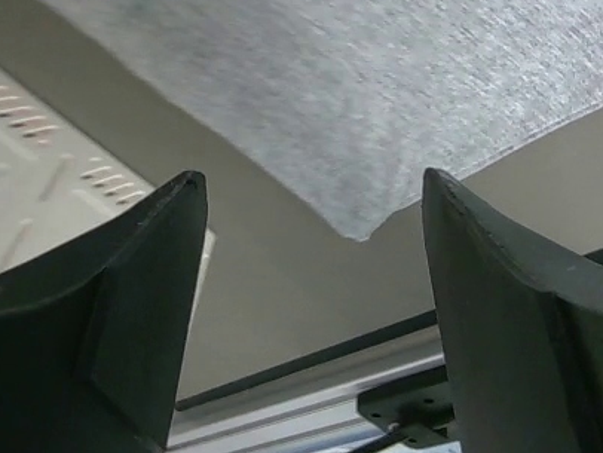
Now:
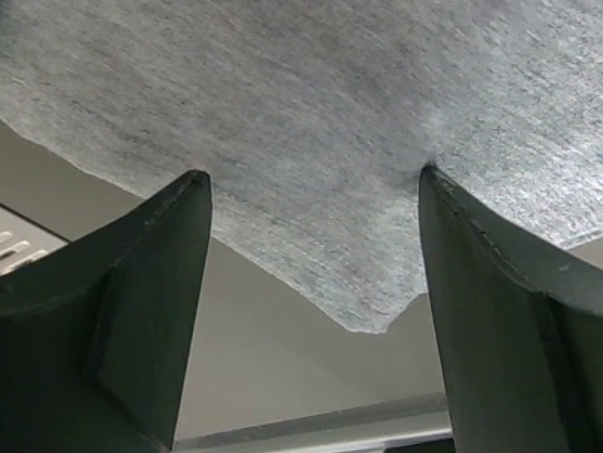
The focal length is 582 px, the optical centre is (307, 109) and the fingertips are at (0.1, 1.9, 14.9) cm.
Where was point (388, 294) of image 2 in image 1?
[372, 203]
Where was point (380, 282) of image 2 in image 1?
[366, 193]
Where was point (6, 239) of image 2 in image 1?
[96, 162]
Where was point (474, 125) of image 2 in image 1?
[431, 67]
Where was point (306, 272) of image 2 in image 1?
[314, 188]
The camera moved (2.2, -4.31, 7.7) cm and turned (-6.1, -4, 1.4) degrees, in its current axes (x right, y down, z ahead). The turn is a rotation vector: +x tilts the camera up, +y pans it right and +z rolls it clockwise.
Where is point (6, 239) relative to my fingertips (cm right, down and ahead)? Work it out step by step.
Match in image 1: (96, 162)
Lens distortion: small
Without the rotation = (96, 162) rotated by (6.1, 4, -1.4) degrees = (142, 104)
Disparity in x = 142 - 6 = 136 px
Pixels from centre = 142 - 307 = -165 px
Depth = (focal length * move right - pixels from centre * move ahead) / disparity = (582 * 2.2 - (-165) * 7.7) / 136 = (1280.4 - (-1270.5)) / 136 = 2550.9 / 136 = 18.8 cm
Right of the camera = (x - centre x) * depth / focal length = (6 - 307) * 18.8 / 582 = -9.7 cm
Down from the camera = (y - centre y) * depth / focal length = (239 - 109) * 18.8 / 582 = 4.2 cm
From the fingertips = (right, down, depth) - fingertips = (-9.7, 4.2, 18.8) - (0.1, 1.9, 14.9) = (-9.8, 2.3, 3.9) cm
If I closed now, would that point be between the fingertips? no
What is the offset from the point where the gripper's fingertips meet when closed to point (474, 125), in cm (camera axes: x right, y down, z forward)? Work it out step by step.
Match in image 1: (431, 67)
Lens distortion: small
Without the rotation = (431, 67) rotated by (6.1, 4, -1.4) degrees = (474, -1)
Disparity in y = -1 - 125 = -126 px
Pixels from centre = -1 - 109 = -110 px
Depth = (focal length * move down - pixels from centre * move ahead) / disparity = (582 * (-4.31) - (-110) * 7.7) / (-126) = (-2508.42 - (-847)) / (-126) = -1661.42 / (-126) = 13.2 cm
Right of the camera = (x - centre x) * depth / focal length = (474 - 307) * 13.2 / 582 = 3.8 cm
Down from the camera = (y - centre y) * depth / focal length = (125 - 109) * 13.2 / 582 = 0.4 cm
From the fingertips = (right, down, depth) - fingertips = (3.8, 0.4, 13.2) - (0.1, 1.9, 14.9) = (3.7, -1.5, -1.7) cm
If I closed now, would that point be between the fingertips? no
